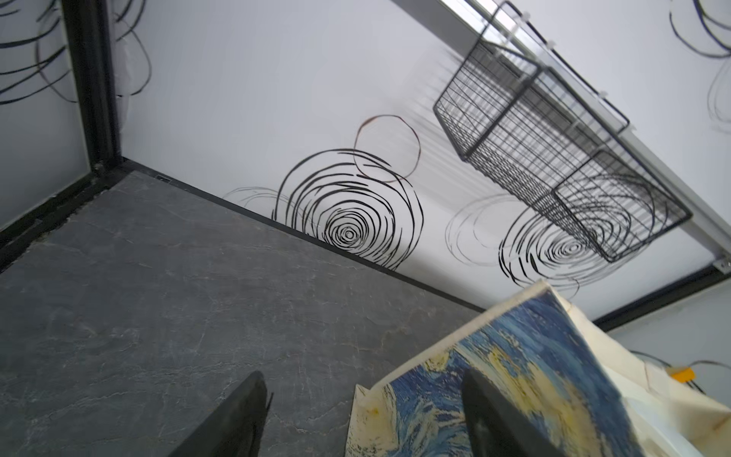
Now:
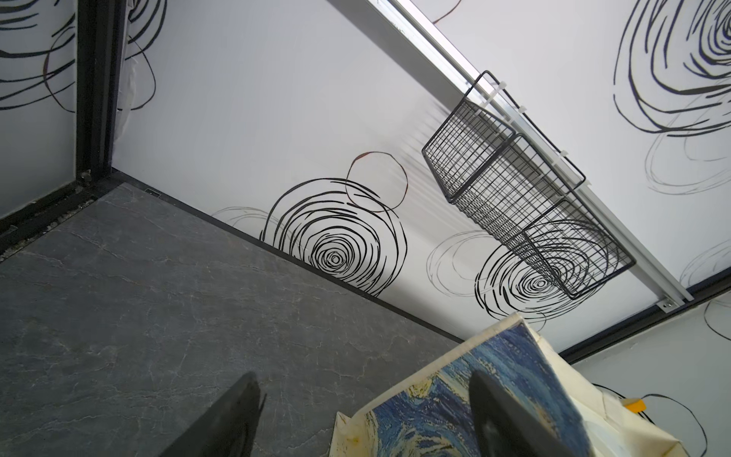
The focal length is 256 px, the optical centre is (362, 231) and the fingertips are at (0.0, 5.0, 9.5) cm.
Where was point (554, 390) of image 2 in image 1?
[587, 364]
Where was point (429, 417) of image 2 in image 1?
[446, 391]
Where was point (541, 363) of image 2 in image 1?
[571, 334]
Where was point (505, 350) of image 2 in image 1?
[529, 321]
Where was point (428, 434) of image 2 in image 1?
[446, 408]
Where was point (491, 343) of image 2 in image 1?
[513, 314]
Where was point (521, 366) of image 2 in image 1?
[548, 337]
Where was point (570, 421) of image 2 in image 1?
[606, 399]
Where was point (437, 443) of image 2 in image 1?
[455, 417]
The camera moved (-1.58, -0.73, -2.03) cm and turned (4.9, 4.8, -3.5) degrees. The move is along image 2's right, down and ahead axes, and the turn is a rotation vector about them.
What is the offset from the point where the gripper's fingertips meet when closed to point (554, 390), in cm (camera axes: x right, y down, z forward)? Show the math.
Same point in image 1: (587, 364)
Lens distortion: small
Without the rotation = (587, 364) rotated by (-4.9, -4.8, 3.5) degrees = (553, 396)
Shift in y = 396 − 390 = 6 px, too small to triangulate
Estimated depth ≈ 18.7 cm
Right of the camera ≈ 14.1 cm
Down from the camera ≈ 10.9 cm
Offset = (right, down, depth) − fingertips = (14.1, 10.9, 18.7) − (0.0, 5.0, 9.5) = (14.1, 5.9, 9.2) cm
Would closing now pinch that exact spot? no
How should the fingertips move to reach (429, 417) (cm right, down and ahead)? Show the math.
Same point in image 1: (446, 391)
Lens distortion: small, but non-square pixels can throw off triangulation
Estimated depth ≈ 25.9 cm
Right of the camera ≈ 6.7 cm
Down from the camera ≈ 17.7 cm
Offset = (right, down, depth) − fingertips = (6.7, 17.7, 25.9) − (0.0, 5.0, 9.5) = (6.7, 12.7, 16.4) cm
Would closing now pinch that exact spot? no
